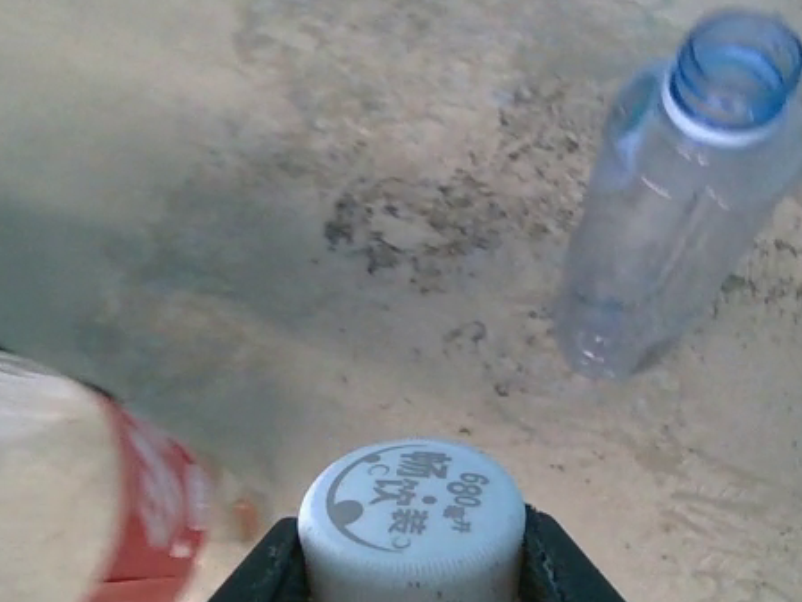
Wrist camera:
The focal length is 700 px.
**Question:** If someone named the wrong side of the plain bluish bottle near (686,183) for the white printed bottle cap near (415,543) from the camera's view, which side would a correction say: left or right?
**Answer:** left

**Question:** If the white printed bottle cap near (415,543) were pulled directly toward the plain bluish bottle near (686,183), would it move to the right or left in the image?
**Answer:** right

**Question:** Using top-left origin pixel coordinates, which of the white printed bottle cap near (415,543) or the plain bluish bottle near (686,183) has the maximum vertical coordinate?
**Answer:** the white printed bottle cap

